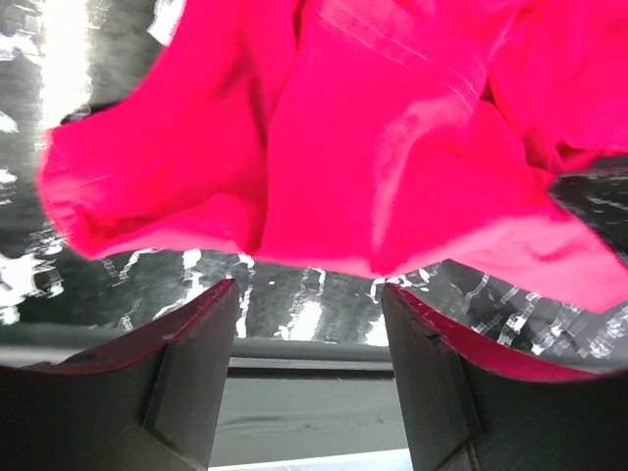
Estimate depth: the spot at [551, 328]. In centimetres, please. 40.2 cm
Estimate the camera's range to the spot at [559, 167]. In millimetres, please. 237 mm
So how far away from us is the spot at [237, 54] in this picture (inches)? 6.6 in
